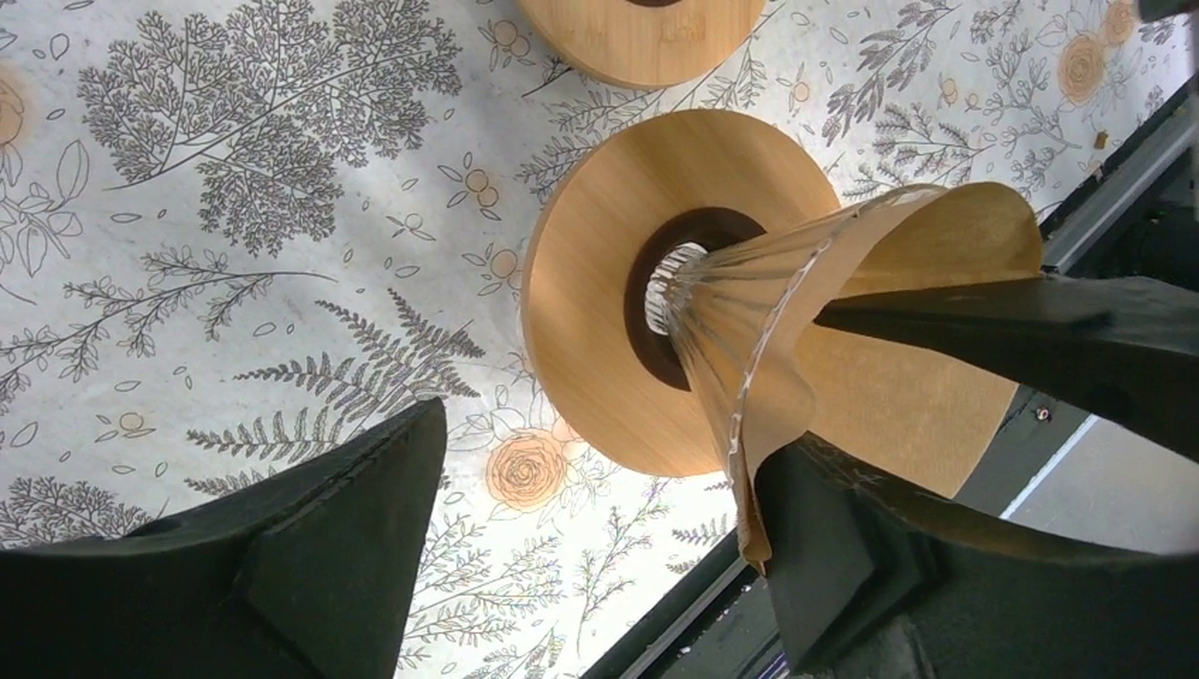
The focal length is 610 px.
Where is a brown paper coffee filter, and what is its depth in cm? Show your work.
Location: (901, 403)
Edges: (526, 280), (1004, 410)
Span in the image = sqrt((1004 - 526)^2 + (410 - 280)^2) = 495 px
Physical span: about 14.4 cm
Distance from the camera = focal length * physical span / span in the image = 610 * 14.4 / 495 = 17.7 cm
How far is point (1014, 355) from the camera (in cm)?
12.3
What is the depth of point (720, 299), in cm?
15.4
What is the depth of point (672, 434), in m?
0.203
